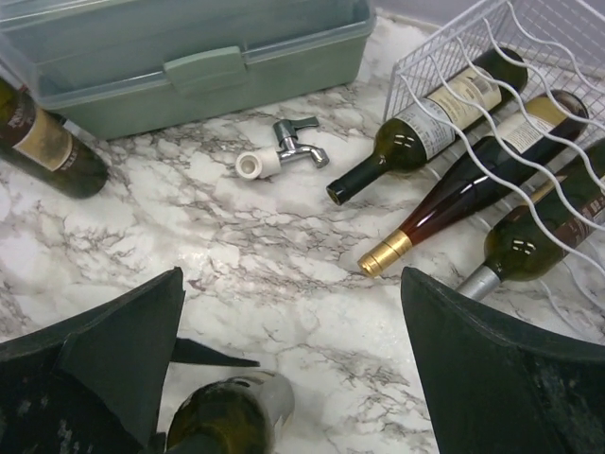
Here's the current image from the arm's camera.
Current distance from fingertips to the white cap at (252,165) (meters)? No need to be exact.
0.35 meters
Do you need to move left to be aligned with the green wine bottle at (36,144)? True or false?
True
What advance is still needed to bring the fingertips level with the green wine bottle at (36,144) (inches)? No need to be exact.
10 inches
